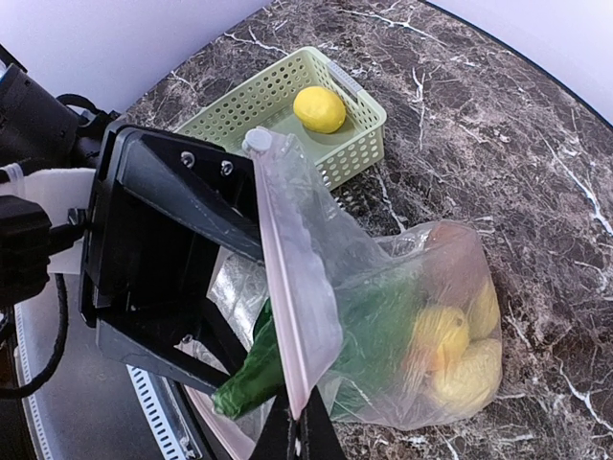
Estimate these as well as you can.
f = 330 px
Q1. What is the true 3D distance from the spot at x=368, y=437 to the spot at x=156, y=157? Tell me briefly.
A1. ~35.7cm

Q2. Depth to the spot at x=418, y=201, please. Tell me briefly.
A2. Roughly 39.7cm.

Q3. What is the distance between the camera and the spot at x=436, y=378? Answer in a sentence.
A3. It's about 24.1cm away.

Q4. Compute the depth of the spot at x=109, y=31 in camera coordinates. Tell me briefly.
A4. Somewhere near 57.9cm.

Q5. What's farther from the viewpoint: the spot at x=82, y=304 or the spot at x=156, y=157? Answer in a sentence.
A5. The spot at x=82, y=304, it's more distant.

